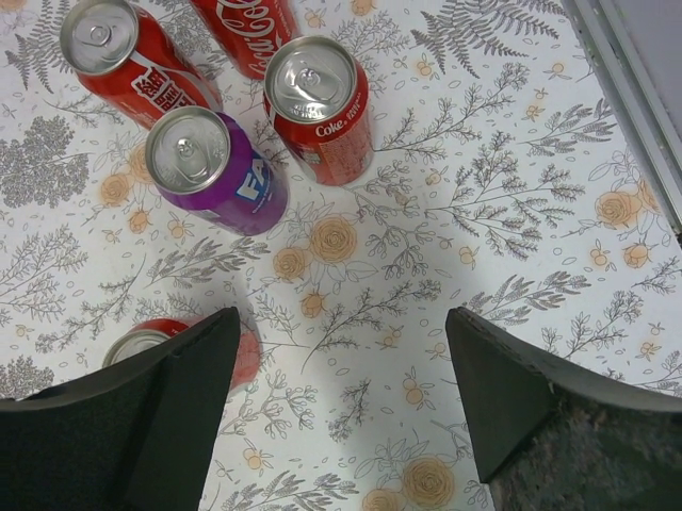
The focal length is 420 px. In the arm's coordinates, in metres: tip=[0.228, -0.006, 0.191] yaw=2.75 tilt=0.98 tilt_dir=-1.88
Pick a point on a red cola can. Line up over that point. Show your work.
Red cola can: pixel (315, 101)
Spot straight below the gripper: (374, 308)
Offset right in the picture ≈ -0.025 m
Offset up in the picture ≈ 0.118 m
Picture right, in the arm's axes = (cos(yaw), sin(yaw)) = (cos(2.75), sin(2.75)) = (-0.924, 0.382)
Picture up, in the arm's axes = (-sin(yaw), cos(yaw)) = (-0.382, -0.924)
Move = offset right × picture right + offset up × picture up = -0.025 × (-0.924, 0.382) + 0.118 × (-0.382, -0.924) = (-0.022, -0.119) m
Goal = tip + move = (0.228, -0.006) + (-0.022, -0.119) = (0.206, -0.125) m
Length of the move = √((-0.022)² + (-0.119)²) = 0.121 m
Lined up before moving (within 0.02 m)? 0.121 ≥ 0.02, so no
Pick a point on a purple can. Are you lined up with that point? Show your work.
Purple can: pixel (205, 165)
Spot straight below the gripper: (374, 308)
Offset right in the picture ≈ -0.090 m
Offset up in the picture ≈ 0.083 m
Picture right, in the arm's axes = (cos(yaw), sin(yaw)) = (cos(2.75), sin(2.75)) = (-0.924, 0.382)
Picture up, in the arm's axes = (-sin(yaw), cos(yaw)) = (-0.382, -0.924)
Move = offset right × picture right + offset up × picture up = -0.090 × (-0.924, 0.382) + 0.083 × (-0.382, -0.924) = (0.051, -0.111) m
Goal = tip + move = (0.228, -0.006) + (0.051, -0.111) = (0.279, -0.117) m
Length of the move = √(0.051² + (-0.111)²) = 0.122 m
Lined up (within 0.02 m)? 0.122 ≥ 0.02, so no
